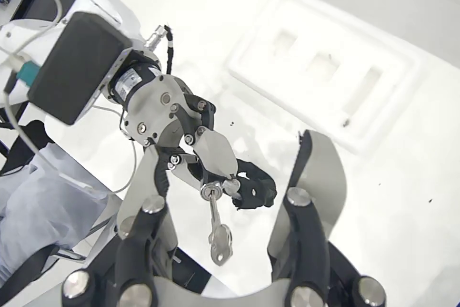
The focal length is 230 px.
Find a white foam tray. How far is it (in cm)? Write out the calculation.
Pixel: (331, 68)
Endpoints: (295, 115), (356, 18)
Size in the image = sqrt((356 - 295)**2 + (115 - 18)**2) = 115 px
True size ~ 21.6 cm
Depth = focal length * true size / size in the image = 230 * 21.6 / 115 = 43.2 cm
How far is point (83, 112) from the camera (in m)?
0.15
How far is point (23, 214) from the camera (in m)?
0.58
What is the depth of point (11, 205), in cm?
60.0
